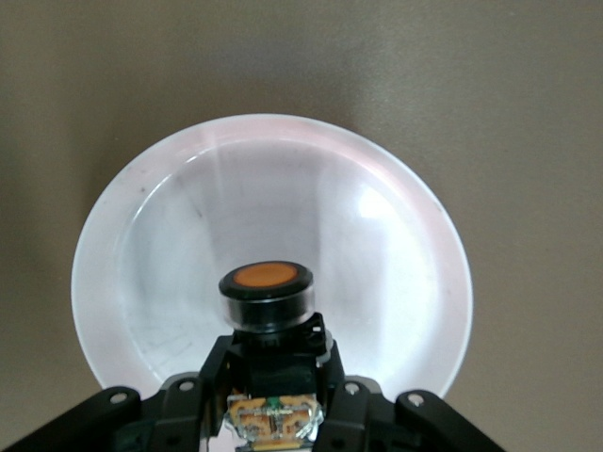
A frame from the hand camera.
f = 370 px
Prompt: Tell me how far into the scene the orange switch seen at x=266, y=282 sits, measured from the camera.
Response: approx. 13.6 cm

Prompt: Tell me how far into the scene the pink plate seen at x=283, y=188 sits, measured from the camera.
Response: approx. 16.7 cm

Prompt: Tell me how far into the scene pixel x=510, y=97 sits, measured from the camera.
Response: approx. 15.8 cm

Prompt: Tell me how far into the scene pixel x=60, y=254 sits, measured from the camera.
Response: approx. 18.1 cm

Prompt: Tell me how far into the scene pixel x=497, y=190 sits, measured from the camera.
Response: approx. 16.9 cm

Prompt: Tell me how far into the scene pixel x=204, y=424 sits, measured from the camera.
Response: approx. 11.1 cm

